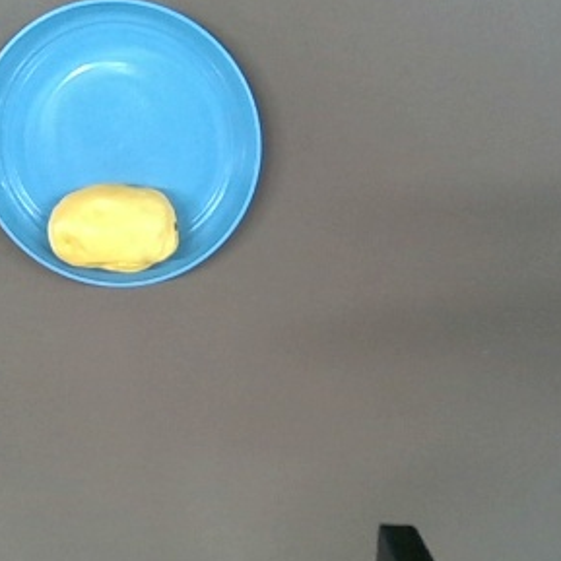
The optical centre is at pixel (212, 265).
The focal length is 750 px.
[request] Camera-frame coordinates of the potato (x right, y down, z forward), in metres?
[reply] -0.065, -0.025, 0.504
